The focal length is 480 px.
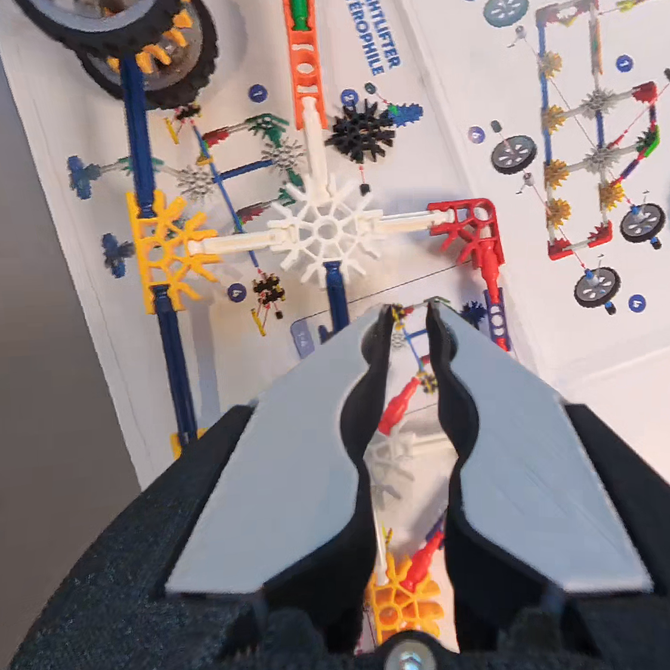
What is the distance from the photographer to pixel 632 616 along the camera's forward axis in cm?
5.3

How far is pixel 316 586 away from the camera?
67mm

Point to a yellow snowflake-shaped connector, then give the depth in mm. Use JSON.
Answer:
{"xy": [166, 249], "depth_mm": 161}

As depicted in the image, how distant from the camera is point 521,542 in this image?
0.210 feet

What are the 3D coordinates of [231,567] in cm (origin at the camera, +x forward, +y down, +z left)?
(6.8, 3.2, 1.3)

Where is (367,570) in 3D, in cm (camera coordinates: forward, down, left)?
(7.3, 3.7, -0.6)

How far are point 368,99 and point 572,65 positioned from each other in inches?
3.10

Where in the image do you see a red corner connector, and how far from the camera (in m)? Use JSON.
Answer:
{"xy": [469, 225], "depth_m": 0.165}

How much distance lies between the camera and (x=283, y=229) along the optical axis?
160 mm

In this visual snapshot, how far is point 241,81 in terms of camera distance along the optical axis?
19.0 centimetres

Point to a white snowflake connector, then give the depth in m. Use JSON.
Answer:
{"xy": [327, 231], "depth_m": 0.163}

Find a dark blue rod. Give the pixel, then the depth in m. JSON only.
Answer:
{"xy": [135, 132], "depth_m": 0.158}

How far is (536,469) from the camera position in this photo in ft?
0.246

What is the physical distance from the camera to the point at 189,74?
0.170 metres

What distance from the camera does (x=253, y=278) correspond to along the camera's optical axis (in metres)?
0.182
